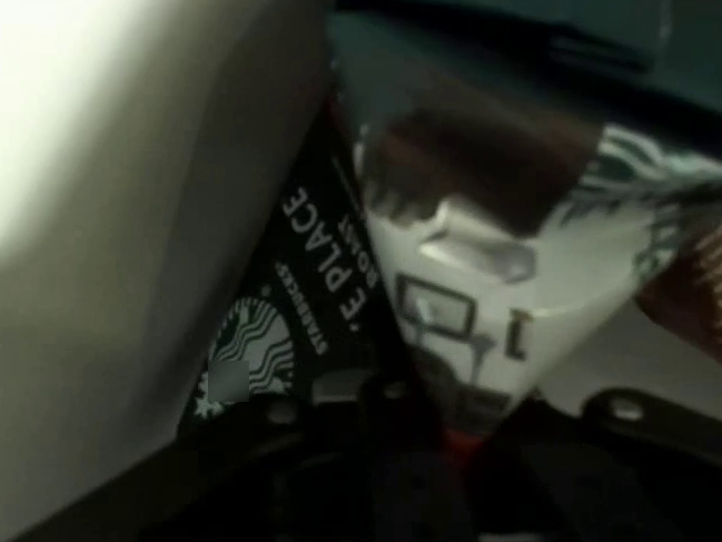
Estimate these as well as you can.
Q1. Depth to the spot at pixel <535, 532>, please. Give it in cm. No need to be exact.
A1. 10 centimeters.

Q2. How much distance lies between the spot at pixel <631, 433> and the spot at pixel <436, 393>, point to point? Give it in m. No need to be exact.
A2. 0.03 meters.

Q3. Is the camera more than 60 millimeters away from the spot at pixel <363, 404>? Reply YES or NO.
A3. YES.

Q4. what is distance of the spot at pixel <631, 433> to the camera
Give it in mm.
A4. 122 millimeters.

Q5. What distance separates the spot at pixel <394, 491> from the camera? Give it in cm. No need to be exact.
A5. 10 centimeters.

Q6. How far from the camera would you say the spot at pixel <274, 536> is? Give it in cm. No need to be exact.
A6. 12 centimeters.

